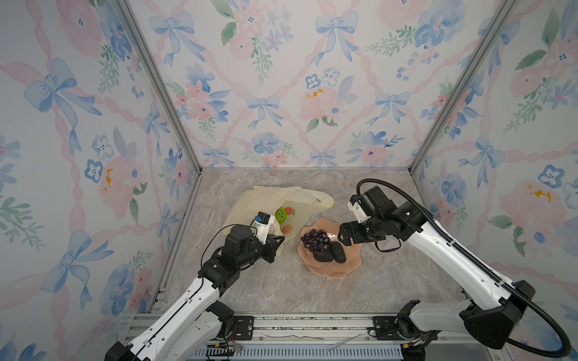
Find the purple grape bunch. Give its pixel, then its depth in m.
(318, 240), 0.897 m
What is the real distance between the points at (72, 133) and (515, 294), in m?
0.979
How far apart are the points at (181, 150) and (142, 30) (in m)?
0.500
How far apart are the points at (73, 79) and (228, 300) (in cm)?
77.7
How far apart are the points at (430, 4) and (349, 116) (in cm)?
45.0
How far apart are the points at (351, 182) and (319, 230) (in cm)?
39.4
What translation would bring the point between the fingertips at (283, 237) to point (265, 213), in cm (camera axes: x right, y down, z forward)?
-4.9, -8.9, -7.8
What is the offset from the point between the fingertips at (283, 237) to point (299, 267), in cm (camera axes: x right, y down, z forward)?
6.2, 14.6, 12.7
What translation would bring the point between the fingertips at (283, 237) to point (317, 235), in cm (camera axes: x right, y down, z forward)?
13.5, 2.3, 15.2
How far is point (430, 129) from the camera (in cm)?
108.9
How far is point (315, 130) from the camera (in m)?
1.102
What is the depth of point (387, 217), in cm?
52.2
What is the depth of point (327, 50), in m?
0.841
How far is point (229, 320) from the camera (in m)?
0.659
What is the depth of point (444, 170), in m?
1.042
